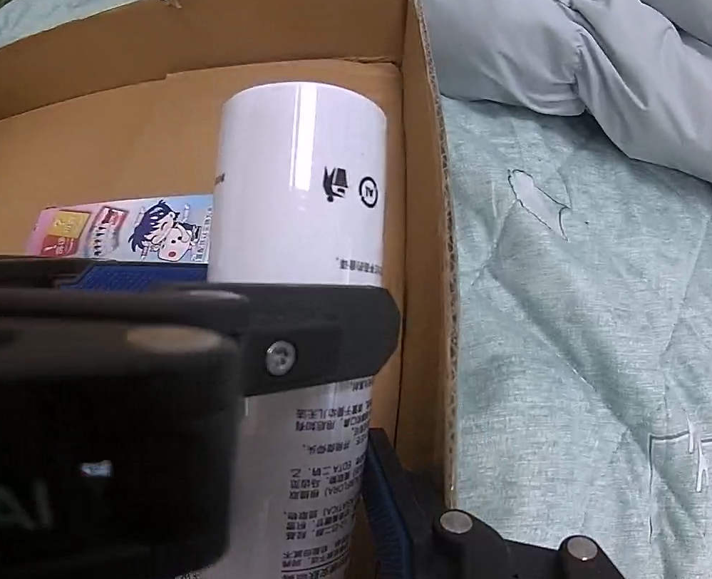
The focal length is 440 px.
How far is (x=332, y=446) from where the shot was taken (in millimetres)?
93

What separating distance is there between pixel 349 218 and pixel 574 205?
0.178m

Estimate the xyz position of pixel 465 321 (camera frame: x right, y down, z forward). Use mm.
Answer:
(48, 14, 187)

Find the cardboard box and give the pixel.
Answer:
[426,225]

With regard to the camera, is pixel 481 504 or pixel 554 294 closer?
pixel 481 504

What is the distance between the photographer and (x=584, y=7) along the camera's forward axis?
197 millimetres

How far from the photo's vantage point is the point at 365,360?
8.7cm

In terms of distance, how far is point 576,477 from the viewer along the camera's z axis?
15.4 centimetres

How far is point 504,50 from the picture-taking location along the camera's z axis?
0.225m

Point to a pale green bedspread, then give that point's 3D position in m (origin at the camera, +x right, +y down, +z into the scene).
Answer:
(596, 362), at (0.109, 0.030, 0.173)

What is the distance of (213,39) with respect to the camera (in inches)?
10.52

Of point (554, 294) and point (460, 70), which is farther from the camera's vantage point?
point (460, 70)

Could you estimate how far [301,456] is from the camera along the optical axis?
9.0 centimetres

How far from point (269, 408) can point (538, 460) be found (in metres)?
0.123

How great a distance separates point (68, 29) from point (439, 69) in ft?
0.876

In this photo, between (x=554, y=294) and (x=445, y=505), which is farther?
(x=554, y=294)

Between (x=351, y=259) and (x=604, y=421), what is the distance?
146 millimetres

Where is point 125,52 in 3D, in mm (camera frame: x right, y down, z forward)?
(-165, -185, 263)

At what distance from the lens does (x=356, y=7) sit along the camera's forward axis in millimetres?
248
